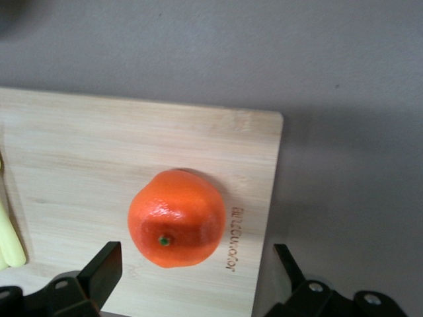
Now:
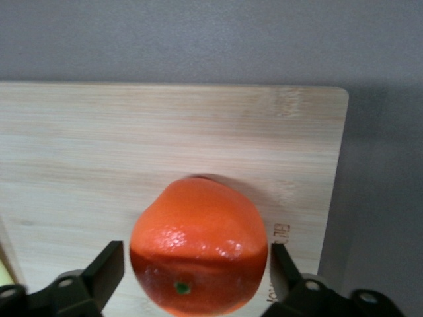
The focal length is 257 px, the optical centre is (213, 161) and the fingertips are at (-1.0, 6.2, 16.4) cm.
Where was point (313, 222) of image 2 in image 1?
[259, 207]
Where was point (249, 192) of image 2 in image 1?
[215, 183]
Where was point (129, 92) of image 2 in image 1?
[131, 105]
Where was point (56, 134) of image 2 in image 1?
[73, 132]
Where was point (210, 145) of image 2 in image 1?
[188, 147]
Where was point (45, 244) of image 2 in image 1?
[54, 219]
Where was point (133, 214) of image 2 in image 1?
[127, 196]
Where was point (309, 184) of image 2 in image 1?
[257, 179]
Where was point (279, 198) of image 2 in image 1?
[236, 188]
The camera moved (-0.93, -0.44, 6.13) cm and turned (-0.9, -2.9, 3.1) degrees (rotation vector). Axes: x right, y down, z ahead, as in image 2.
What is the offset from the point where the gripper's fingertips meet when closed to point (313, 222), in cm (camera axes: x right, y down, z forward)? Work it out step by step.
Match in image 1: (259, 207)
Lens distortion: small
Without the rotation = (259, 207) rotated by (0.9, 2.9, -3.1) degrees = (275, 200)
Disparity in x = 275 - 313 = -38 px
Pixels from centre = 275 - 213 = 62 px
Depth = (focal length * move right - pixels from centre * move ahead) / disparity = (257 * (-0.93) - 62 * 6.13) / (-38) = (-239.01 - 380.06) / (-38) = -619.07 / (-38) = 16.3 cm
Right of the camera = (x - centre x) * depth / focal length = (313 - 213) * 16.3 / 257 = 6.3 cm
Down from the camera = (y - centre y) * depth / focal length = (222 - 161) * 16.3 / 257 = 3.9 cm
Offset = (right, down, depth) - fingertips = (6.3, 3.9, 16.3) - (-1.0, 6.2, 16.4) = (7.3, -2.3, -0.1) cm
Would closing now pinch that exact spot? no
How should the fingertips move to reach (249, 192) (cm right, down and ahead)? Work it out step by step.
Match in image 1: (215, 183)
Lens distortion: small
Without the rotation = (215, 183) rotated by (0.9, 2.9, -3.1) degrees = (229, 178)
Disparity in x = 229 - 249 = -20 px
Pixels from centre = 229 - 213 = 16 px
Depth = (focal length * move right - pixels from centre * move ahead) / disparity = (257 * (-0.93) - 16 * 6.13) / (-20) = (-239.01 - 98.08) / (-20) = -337.09 / (-20) = 16.9 cm
Right of the camera = (x - centre x) * depth / focal length = (249 - 213) * 16.9 / 257 = 2.4 cm
Down from the camera = (y - centre y) * depth / focal length = (192 - 161) * 16.9 / 257 = 2.0 cm
Offset = (right, down, depth) - fingertips = (2.4, 2.0, 16.9) - (-1.0, 6.2, 16.4) = (3.4, -4.2, 0.5) cm
Would closing now pinch that exact spot? no
